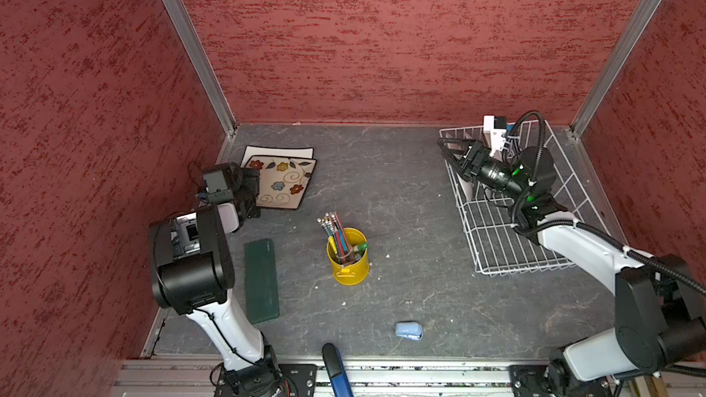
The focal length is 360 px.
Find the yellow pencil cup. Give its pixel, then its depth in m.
(350, 263), 0.811 m
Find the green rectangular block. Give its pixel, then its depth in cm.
(259, 267), 90.5 cm
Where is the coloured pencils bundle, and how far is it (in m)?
(338, 239), 0.819 m
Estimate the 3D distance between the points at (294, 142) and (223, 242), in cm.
70.1
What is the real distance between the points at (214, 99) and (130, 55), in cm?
37.1
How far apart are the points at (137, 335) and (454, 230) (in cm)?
78.9
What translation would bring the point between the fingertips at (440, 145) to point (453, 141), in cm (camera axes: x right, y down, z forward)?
1.8, -0.5, -5.5
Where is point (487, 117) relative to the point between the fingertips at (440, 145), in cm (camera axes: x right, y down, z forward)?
9.4, -5.6, -2.1
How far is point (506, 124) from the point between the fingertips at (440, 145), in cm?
14.1
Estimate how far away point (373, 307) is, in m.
0.86
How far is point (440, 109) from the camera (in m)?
1.24
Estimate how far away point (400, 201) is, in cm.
105.8
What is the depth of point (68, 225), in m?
0.64
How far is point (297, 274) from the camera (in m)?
0.91
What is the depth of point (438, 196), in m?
1.07
